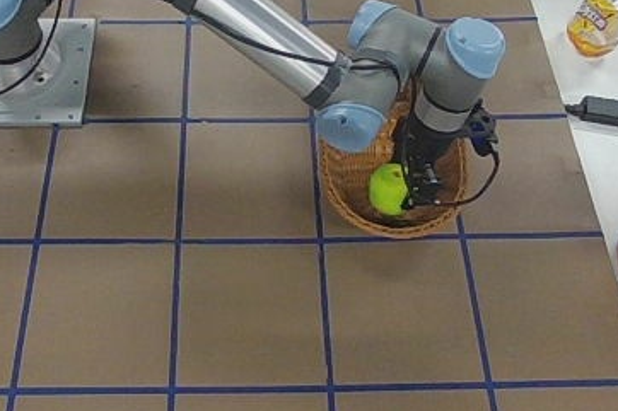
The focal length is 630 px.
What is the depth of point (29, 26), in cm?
108.8
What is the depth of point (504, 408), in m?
0.929
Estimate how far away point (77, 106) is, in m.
1.187
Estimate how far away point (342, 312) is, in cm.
100.4
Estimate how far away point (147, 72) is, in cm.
123.9
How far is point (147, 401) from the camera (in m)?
0.939
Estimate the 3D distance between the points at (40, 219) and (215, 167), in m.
0.317
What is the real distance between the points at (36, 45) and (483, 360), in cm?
91.2
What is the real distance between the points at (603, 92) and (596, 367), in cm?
60.6
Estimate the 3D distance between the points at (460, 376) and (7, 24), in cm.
91.0
